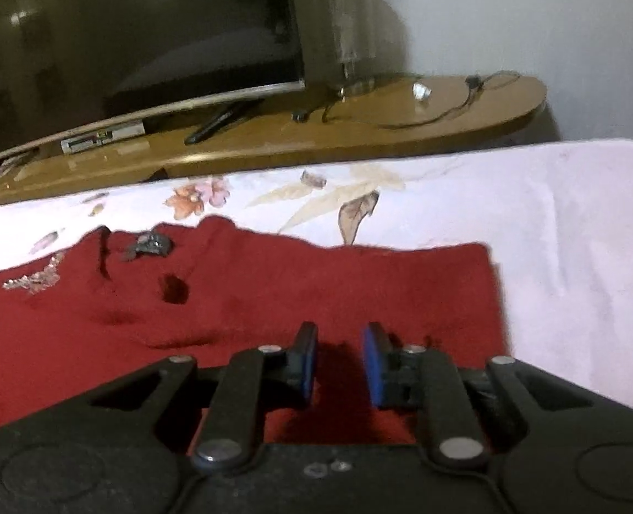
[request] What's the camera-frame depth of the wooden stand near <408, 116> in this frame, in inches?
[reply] Around 26.7 inches.
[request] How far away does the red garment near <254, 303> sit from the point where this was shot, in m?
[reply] Maybe 0.199 metres.
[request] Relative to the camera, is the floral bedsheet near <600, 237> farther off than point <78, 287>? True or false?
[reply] False
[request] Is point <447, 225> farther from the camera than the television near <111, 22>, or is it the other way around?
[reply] The television near <111, 22> is farther.
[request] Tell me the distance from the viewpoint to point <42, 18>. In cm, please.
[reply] Maybe 69.4 centimetres.
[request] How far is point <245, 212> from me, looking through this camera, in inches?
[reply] 12.2 inches, roughly.
